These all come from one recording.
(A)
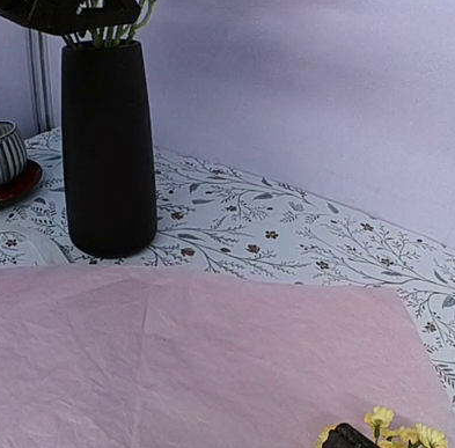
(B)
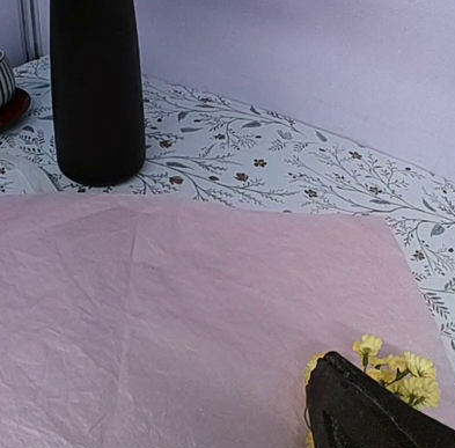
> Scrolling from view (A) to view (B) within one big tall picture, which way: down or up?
Down
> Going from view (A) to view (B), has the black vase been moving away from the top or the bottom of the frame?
The bottom
